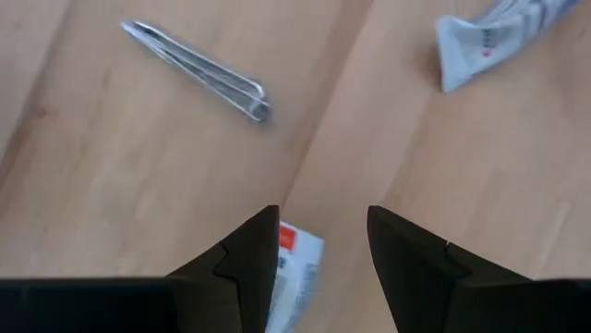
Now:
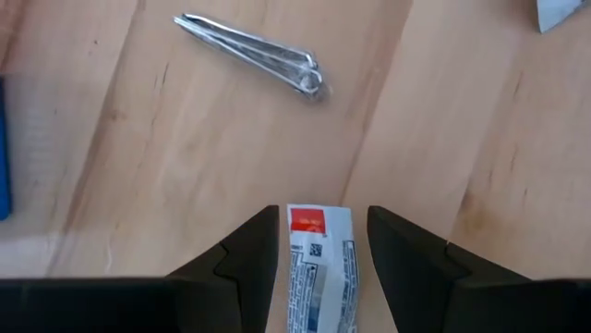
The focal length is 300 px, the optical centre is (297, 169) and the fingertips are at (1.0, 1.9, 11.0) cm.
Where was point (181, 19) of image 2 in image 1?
[131, 27]
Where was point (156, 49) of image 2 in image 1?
[97, 50]
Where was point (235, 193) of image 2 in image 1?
[177, 205]
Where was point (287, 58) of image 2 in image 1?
[239, 86]
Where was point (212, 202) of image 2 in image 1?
[154, 212]
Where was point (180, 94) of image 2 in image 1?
[123, 102]
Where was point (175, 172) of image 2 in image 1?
[114, 179]
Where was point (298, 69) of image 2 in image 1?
[249, 98]
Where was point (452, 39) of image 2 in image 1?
[379, 87]
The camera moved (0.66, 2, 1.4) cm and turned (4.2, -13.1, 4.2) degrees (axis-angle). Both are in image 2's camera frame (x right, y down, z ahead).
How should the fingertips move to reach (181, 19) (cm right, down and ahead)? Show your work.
Same point in image 1: (131, 27)
Lens distortion: small
Corrected for the turn = (131, 27) rotated by (-4.2, 13.1, -4.2) degrees = (207, 73)
Parallax in y = 73 - 19 = 54 px
Pixels from centre = 73 - 169 = -96 px
Depth = (focal length · move down - pixels from centre · move ahead) / parallax = (300 · 2 - (-96) · 1.4) / 54 = (600 - (-134.4)) / 54 = 734.4 / 54 = 13.6 cm
Right of the camera = (x - centre x) · depth / focal length = (181 - 297) · 13.6 / 300 = -5.3 cm
Down from the camera = (y - centre y) · depth / focal length = (19 - 169) · 13.6 / 300 = -6.8 cm
Offset = (right, down, depth) - fingertips = (-5.3, -6.8, 13.6) - (1.0, 1.9, 11.0) = (-6.3, -8.7, 2.6) cm
Between the fingers? no
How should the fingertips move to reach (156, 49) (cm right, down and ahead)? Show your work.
Same point in image 1: (97, 50)
Lens distortion: small
Corrected for the turn = (97, 50) rotated by (-4.2, 13.1, -4.2) degrees = (181, 97)
Parallax in y = 97 - 49 = 48 px
Pixels from centre = 97 - 169 = -72 px
Depth = (focal length · move down - pixels from centre · move ahead) / parallax = (300 · 2 - (-72) · 1.4) / 48 = (600 - (-100.8)) / 48 = 700.8 / 48 = 14.6 cm
Right of the camera = (x - centre x) · depth / focal length = (156 - 297) · 14.6 / 300 = -6.9 cm
Down from the camera = (y - centre y) · depth / focal length = (49 - 169) · 14.6 / 300 = -5.8 cm
Offset = (right, down, depth) - fingertips = (-6.9, -5.8, 14.6) - (1.0, 1.9, 11.0) = (-7.9, -7.7, 3.6) cm
Between the fingers? no
